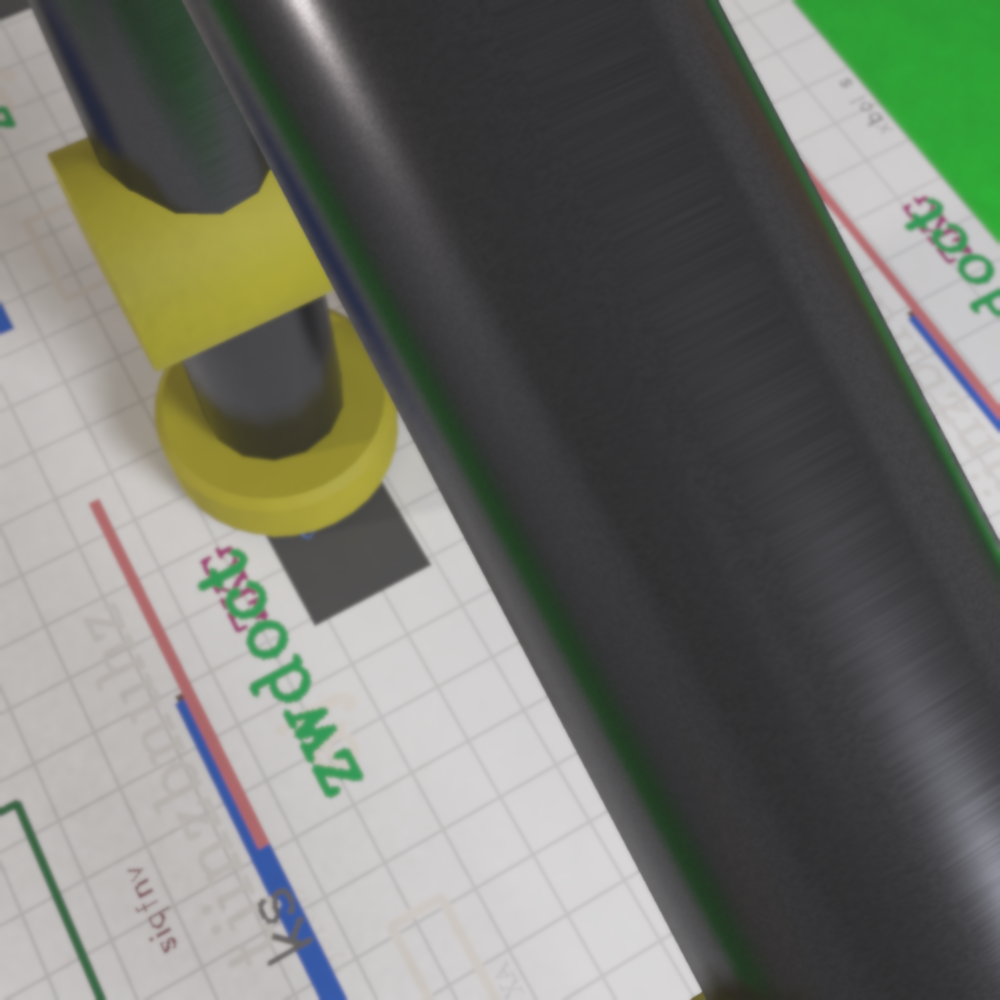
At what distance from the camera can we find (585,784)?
54.9cm

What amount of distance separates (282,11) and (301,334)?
0.346 m

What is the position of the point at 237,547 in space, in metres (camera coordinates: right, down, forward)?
(-0.113, 0.020, 0.588)

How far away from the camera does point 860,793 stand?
0.146 metres

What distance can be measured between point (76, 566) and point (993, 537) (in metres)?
0.483

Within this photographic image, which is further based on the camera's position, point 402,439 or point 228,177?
point 402,439

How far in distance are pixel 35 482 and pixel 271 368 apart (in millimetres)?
161

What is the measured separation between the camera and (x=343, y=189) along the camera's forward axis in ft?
0.510

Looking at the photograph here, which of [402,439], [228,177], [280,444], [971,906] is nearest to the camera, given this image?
[971,906]

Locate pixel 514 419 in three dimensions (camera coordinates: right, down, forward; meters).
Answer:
(0.002, -0.009, 0.152)

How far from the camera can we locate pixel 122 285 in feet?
1.369

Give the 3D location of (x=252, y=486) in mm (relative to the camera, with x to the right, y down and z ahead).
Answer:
(-102, -6, 562)

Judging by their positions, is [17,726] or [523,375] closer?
[523,375]

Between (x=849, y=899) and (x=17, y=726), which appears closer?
(x=849, y=899)

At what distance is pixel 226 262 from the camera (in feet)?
1.402

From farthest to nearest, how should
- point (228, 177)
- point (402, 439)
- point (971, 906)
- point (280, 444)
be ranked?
1. point (402, 439)
2. point (280, 444)
3. point (228, 177)
4. point (971, 906)

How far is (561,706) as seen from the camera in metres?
0.166

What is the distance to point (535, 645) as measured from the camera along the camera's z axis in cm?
16.5

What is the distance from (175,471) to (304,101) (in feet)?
1.416

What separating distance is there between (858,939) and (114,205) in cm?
33.8

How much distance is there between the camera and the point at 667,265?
0.479 ft

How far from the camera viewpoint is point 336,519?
1.927 ft

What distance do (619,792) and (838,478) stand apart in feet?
0.152
